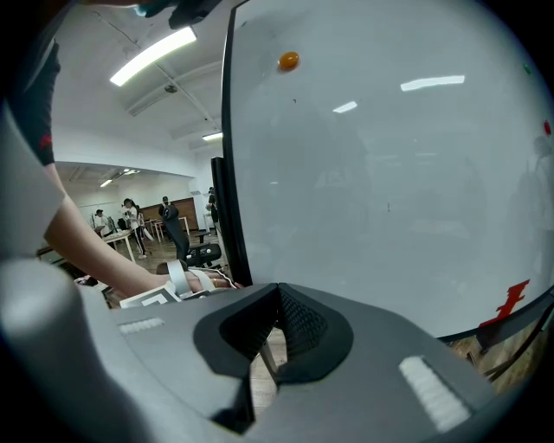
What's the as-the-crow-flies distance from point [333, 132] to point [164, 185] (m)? roughly 5.959 m
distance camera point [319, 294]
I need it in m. roughly 0.084 m
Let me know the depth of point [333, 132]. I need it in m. roughly 0.124 m
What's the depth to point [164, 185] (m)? roughly 3.988 m
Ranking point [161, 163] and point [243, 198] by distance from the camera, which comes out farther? point [161, 163]
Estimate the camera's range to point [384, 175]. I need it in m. roughly 0.111 m
